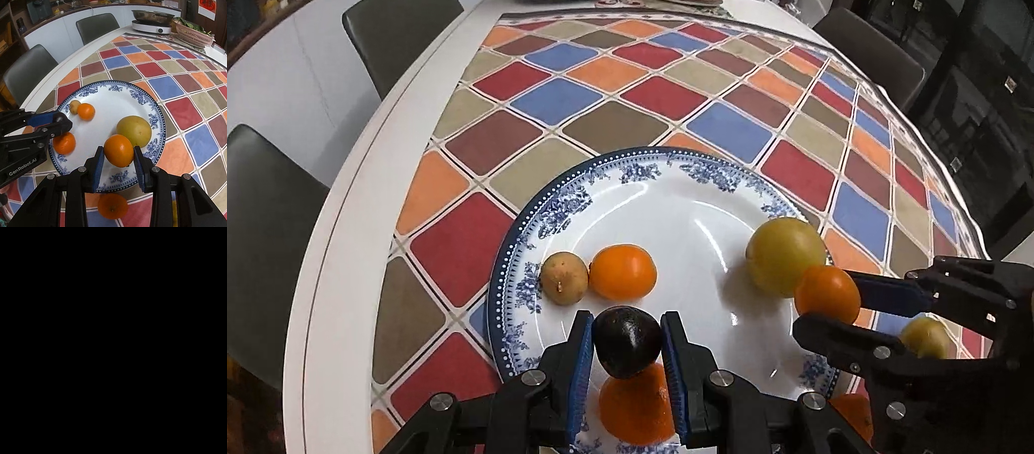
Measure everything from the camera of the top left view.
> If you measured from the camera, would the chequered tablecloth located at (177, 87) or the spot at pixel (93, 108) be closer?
The spot at pixel (93, 108) is closest.
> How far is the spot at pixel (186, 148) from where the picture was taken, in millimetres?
146mm.
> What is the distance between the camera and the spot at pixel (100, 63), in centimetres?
The camera is 31.4cm from the spot at pixel (100, 63).
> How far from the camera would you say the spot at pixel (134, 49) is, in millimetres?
Close to 342mm.
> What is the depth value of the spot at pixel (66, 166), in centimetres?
14.9cm.
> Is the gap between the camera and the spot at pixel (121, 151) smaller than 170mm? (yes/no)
yes
